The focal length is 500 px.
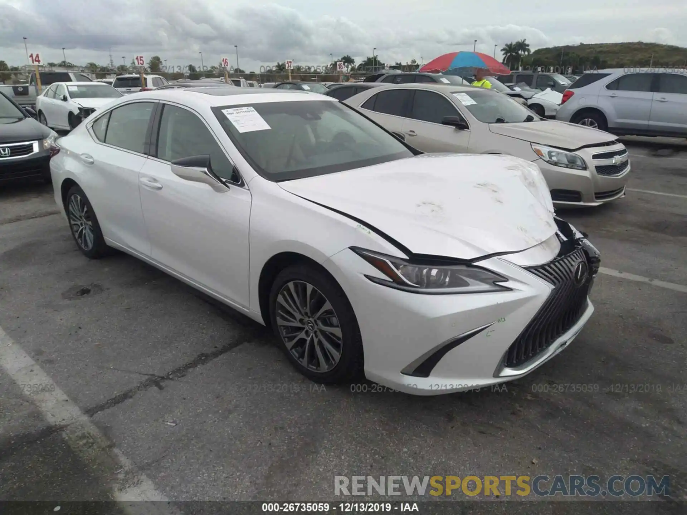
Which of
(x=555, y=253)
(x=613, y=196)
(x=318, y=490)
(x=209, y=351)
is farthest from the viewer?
(x=613, y=196)

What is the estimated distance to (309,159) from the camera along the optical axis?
10.8 feet

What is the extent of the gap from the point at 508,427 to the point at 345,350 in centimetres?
94

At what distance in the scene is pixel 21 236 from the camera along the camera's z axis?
5738mm

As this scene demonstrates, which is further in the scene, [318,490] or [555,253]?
[555,253]

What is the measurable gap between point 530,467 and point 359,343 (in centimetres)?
100

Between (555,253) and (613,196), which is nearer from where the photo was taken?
(555,253)

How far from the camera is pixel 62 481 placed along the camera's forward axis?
229 centimetres

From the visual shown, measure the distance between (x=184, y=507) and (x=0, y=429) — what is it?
4.01ft

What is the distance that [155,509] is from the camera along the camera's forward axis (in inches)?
84.0

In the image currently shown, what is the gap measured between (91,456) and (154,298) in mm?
1848

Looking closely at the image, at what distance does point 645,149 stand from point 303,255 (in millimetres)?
12118

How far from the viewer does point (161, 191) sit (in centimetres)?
358

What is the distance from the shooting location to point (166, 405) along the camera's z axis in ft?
9.16

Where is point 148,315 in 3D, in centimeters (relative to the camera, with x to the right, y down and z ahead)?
(-150, 45, 385)

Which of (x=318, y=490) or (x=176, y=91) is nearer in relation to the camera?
(x=318, y=490)

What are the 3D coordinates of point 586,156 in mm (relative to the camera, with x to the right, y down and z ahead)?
(2970, -1237, 6090)

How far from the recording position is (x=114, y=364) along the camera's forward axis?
3.20 m

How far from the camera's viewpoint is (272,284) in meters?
3.01

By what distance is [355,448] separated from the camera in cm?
248

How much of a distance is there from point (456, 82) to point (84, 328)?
1342 cm

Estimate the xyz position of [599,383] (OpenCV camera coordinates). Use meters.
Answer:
(1.52, 0.74, 2.96)

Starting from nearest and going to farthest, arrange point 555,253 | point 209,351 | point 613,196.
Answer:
point 555,253, point 209,351, point 613,196
